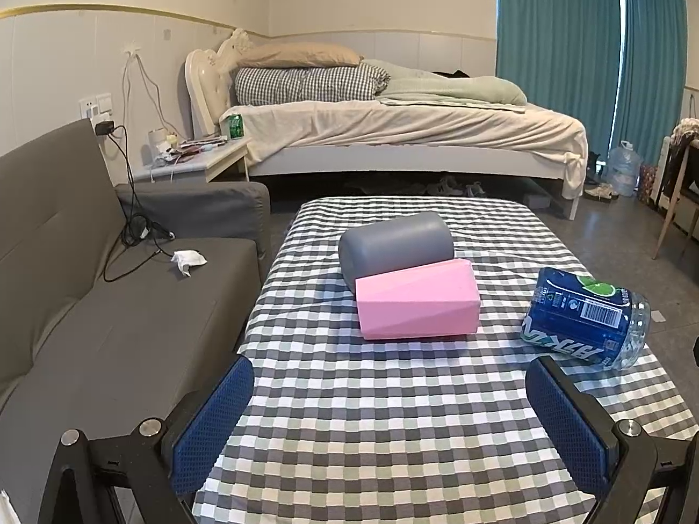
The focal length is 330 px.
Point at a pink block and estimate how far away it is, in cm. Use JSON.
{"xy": [432, 299], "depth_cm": 25.5}
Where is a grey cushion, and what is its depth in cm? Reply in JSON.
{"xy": [152, 335], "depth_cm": 52.7}
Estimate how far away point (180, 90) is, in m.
1.252
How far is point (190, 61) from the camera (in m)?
1.183
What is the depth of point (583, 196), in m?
2.223
